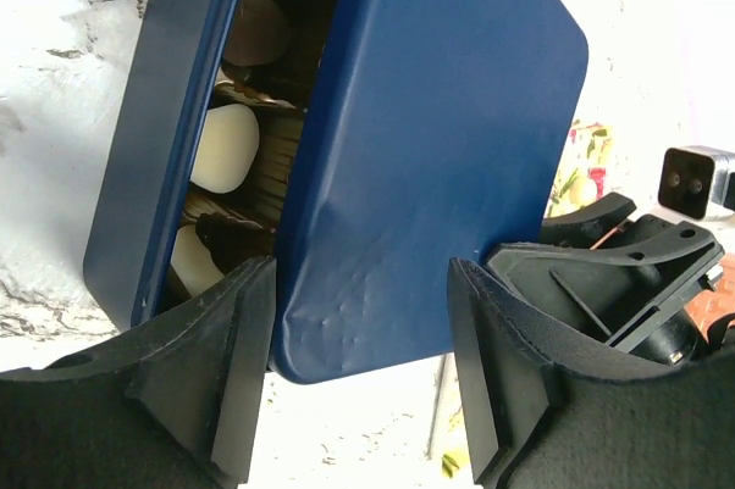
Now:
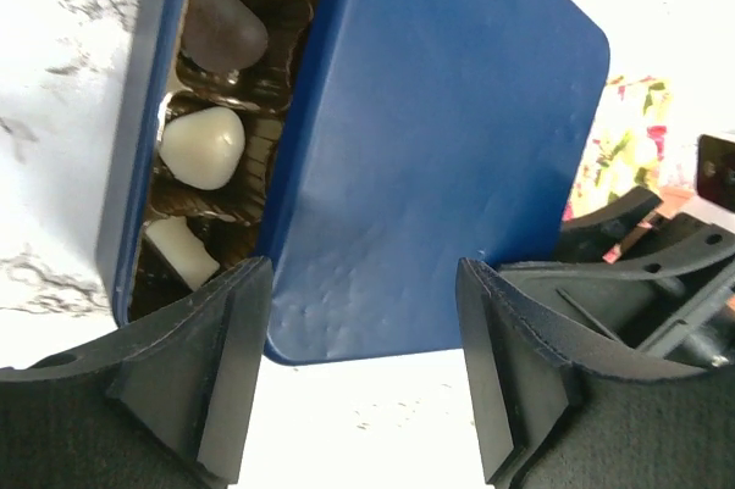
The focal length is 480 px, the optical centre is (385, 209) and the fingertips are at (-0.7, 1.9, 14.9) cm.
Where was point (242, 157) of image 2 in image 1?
[256, 158]
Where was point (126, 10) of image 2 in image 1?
out of view
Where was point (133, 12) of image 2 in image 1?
out of view
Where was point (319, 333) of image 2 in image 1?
[335, 345]
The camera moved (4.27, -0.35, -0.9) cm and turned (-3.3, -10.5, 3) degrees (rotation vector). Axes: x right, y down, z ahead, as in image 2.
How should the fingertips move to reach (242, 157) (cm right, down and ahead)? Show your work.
In image 1: (256, 158)
Lens distortion: small
With the camera's turn undone = (256, 158) rotated by (3.3, 10.5, -3) degrees = (343, 136)
Shift in x = 343 − 242 = 101 px
Pixels from centre = 343 − 385 = -42 px
Depth = (focal length × move right − pixels from centre × move ahead) / shift = (480 × 4.27 − (-42) × (-0.9)) / 101 = (2049.6 − 37.8) / 101 = 2011.8 / 101 = 19.9 cm
Right of the camera = (x − centre x) × depth / focal length = (242 − 385) × 19.9 / 480 = -5.9 cm
Down from the camera = (y − centre y) × depth / focal length = (157 − 209) × 19.9 / 480 = -2.2 cm
From the fingertips = (right, down, depth) − fingertips = (-5.9, -2.2, 19.9) − (-0.7, 1.9, 14.9) = (-5.2, -4.1, 5.0) cm
If I closed now, would that point be between the fingertips? no
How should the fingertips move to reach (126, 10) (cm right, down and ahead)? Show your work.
In image 1: out of view, so can't triangulate
Estimated depth ≈ 18.1 cm
Right of the camera ≈ -9.9 cm
Down from the camera ≈ -7.6 cm
From the fingertips = (right, down, depth) − fingertips = (-9.9, -7.6, 18.1) − (-0.7, 1.9, 14.9) = (-9.2, -9.5, 3.2) cm
If I closed now, would that point be between the fingertips? no
